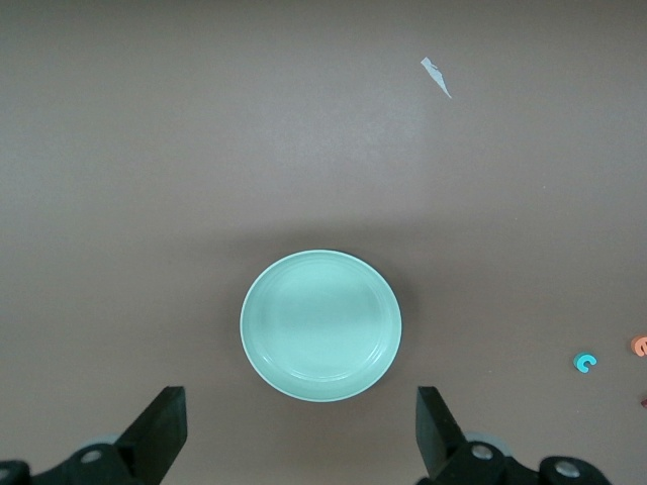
Q1. Where along the depth axis is pixel (480, 254), counting from the camera? I need it in centimetres. Tell me briefly.
A1. The distance from the camera to pixel (480, 254) is 48.3 centimeters.

Q2. Tell me how far into the scene pixel (48, 420) sits, measured from the camera. I need it in centimetres. Tell me briefly.
A2. Pixel (48, 420) has a depth from the camera of 53.2 centimeters.

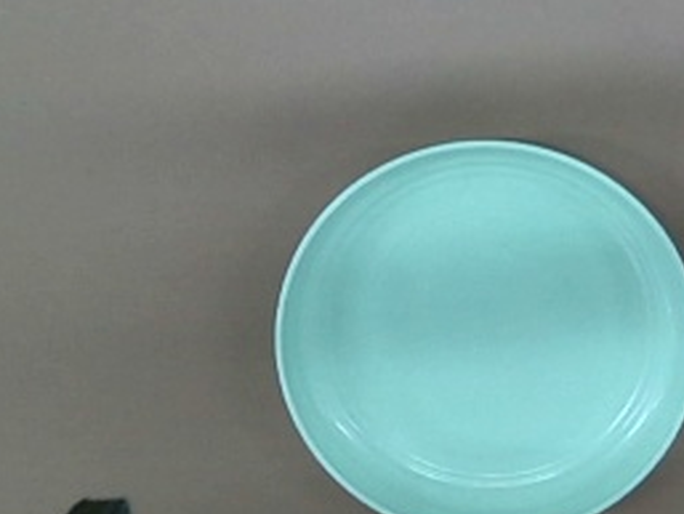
Q3. Where along the depth axis is pixel (669, 352), counting from the camera? I need it in centimetres. Tell me briefly.
A3. The distance from the camera to pixel (669, 352) is 47.7 centimeters.

Q4. Tell me how far into the scene pixel (267, 185) sits, measured from the camera. I need it in centimetres. Tell me briefly.
A4. Pixel (267, 185) has a depth from the camera of 50.2 centimeters.

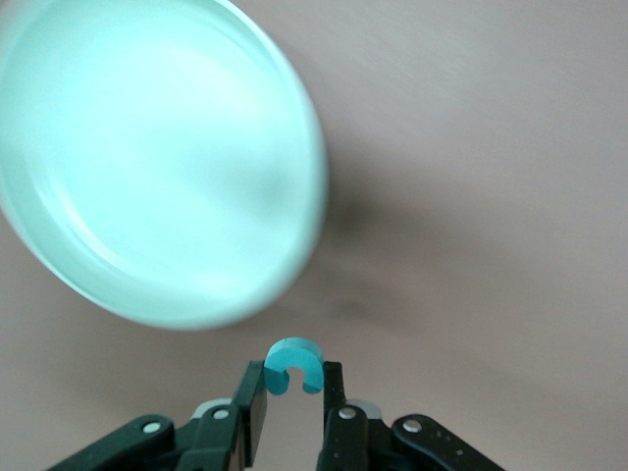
Q5. Where along the depth axis is pixel (135, 316), counting from the camera? I need it in centimetres. Tell me briefly.
A5. The distance from the camera to pixel (135, 316) is 24.2 centimeters.

Q6. Tell me how far into the scene pixel (201, 183) sits, measured from the camera. I need it in centimetres. Tell me briefly.
A6. Pixel (201, 183) has a depth from the camera of 23.0 centimeters.

